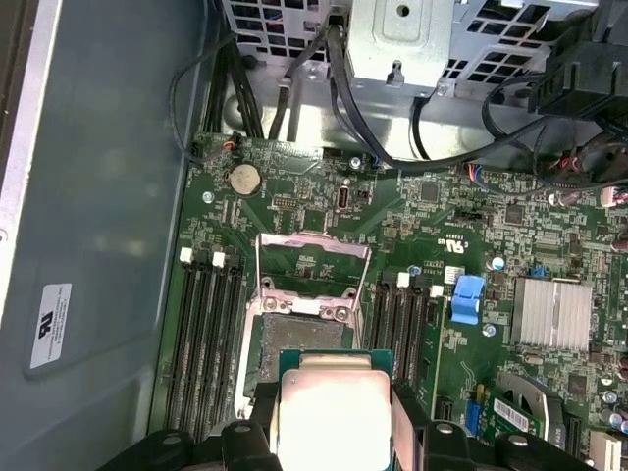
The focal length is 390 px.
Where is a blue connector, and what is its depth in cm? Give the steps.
Pixel: (470, 297)
Opposite edges: (462, 322), (470, 275)
Size in pixels = sqrt((470 - 462)^2 + (322 - 275)^2) = 48 px
Real size: about 3.1 cm
Depth = focal length * real size / size in pixels = 390 * 3.1 / 48 = 25.2 cm
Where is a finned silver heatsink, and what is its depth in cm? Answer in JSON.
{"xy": [554, 312], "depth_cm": 24.4}
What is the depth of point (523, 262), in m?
0.257
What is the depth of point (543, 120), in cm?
24.2
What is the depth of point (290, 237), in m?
0.234
